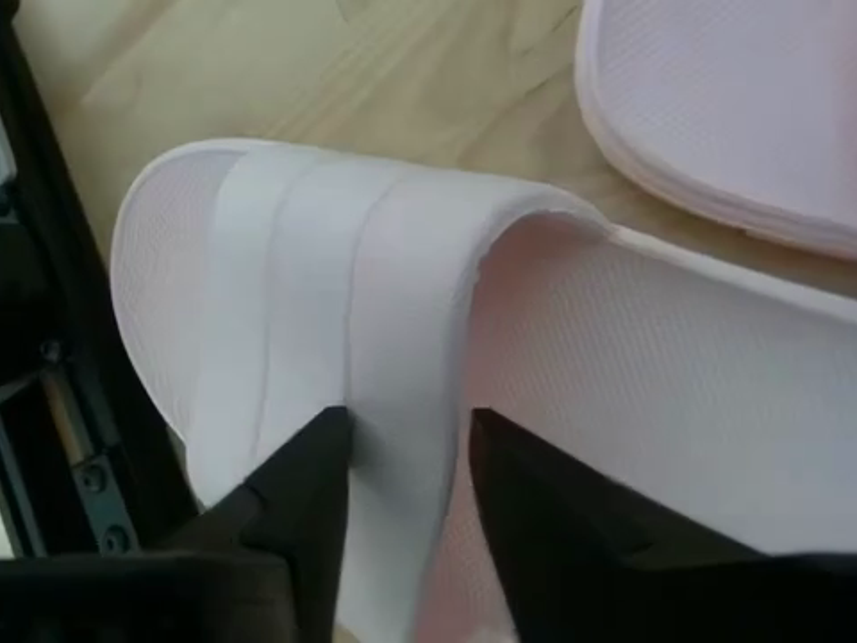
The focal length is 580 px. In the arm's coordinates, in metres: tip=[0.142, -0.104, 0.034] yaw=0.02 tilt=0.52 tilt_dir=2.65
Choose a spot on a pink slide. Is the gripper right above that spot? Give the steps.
Pink slide: pixel (748, 97)
Going straight down, the gripper lands at: (404, 427)
Error right in the picture ≈ 0.057 m
Error up in the picture ≈ 0.066 m
Picture right, in the arm's axes = (cos(yaw), sin(yaw)) = (cos(0.02), sin(0.02)) = (1.000, 0.020)
Picture up, in the arm's axes = (-sin(yaw), cos(yaw)) = (-0.020, 1.000)
Move = error right * picture right + error up * picture up = 0.057 * (1.000, 0.020) + 0.066 * (-0.020, 1.000) = (0.056, 0.067) m
New position = tip + move = (0.142, -0.104) + (0.056, 0.067) = (0.198, -0.037) m
Length of the move = sqrt(0.056^2 + 0.067^2) = 0.087 m
Lined up (within 0.02 m)? 0.087 >= 0.02, so no
